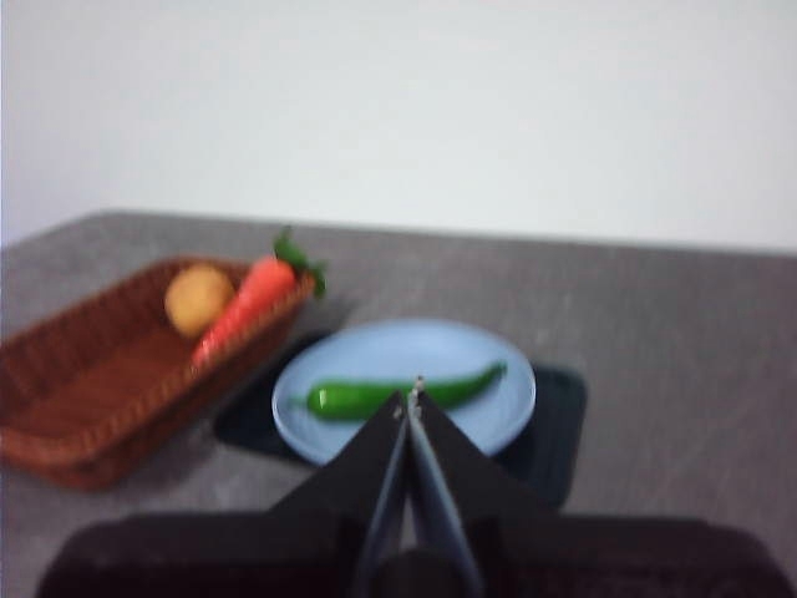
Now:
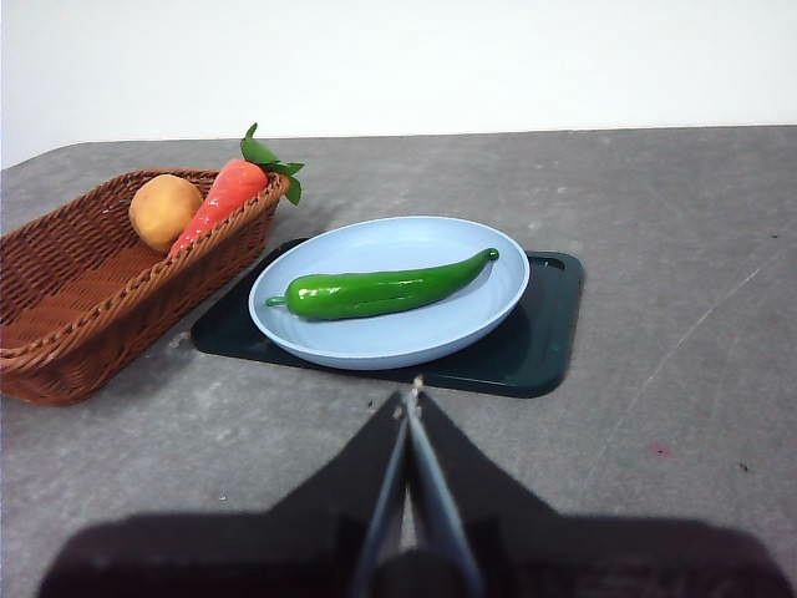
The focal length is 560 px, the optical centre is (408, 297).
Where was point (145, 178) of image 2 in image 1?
[180, 266]
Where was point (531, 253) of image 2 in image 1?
[537, 367]
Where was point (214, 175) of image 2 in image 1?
[245, 266]
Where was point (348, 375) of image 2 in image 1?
hidden
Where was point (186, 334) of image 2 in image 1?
[208, 421]
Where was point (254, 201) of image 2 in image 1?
[283, 301]
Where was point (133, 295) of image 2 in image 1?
[168, 393]
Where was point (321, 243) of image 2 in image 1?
[342, 343]
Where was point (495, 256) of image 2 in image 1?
[503, 369]
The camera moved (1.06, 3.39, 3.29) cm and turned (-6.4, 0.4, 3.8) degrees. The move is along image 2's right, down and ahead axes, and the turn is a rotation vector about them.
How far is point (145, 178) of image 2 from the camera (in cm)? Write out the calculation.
In image 1: (180, 266)
Lens distortion: small
With the camera's turn undone = (180, 266) rotated by (6.4, -0.4, -3.8) degrees = (169, 218)
Parallax in y = 218 - 178 = 40 px
Pixels from centre = 218 - 297 = -79 px
Depth = (focal length * move down - pixels from centre * move ahead) / parallax = (560 * 3.39 - (-79) * 3.29) / 40 = (1898.4 - (-259.91)) / 40 = 2158.31 / 40 = 54.0 cm
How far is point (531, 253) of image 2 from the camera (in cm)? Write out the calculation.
In image 1: (537, 367)
Lens distortion: small
With the camera's turn undone = (537, 367) rotated by (6.4, -0.4, -3.8) degrees = (534, 296)
Parallax in y = 296 - 253 = 43 px
Pixels from centre = 296 - 297 = -1 px
Depth = (focal length * move down - pixels from centre * move ahead) / parallax = (560 * 3.39 - (-1) * 3.29) / 43 = (1898.4 - (-3.29)) / 43 = 1901.69 / 43 = 44.2 cm
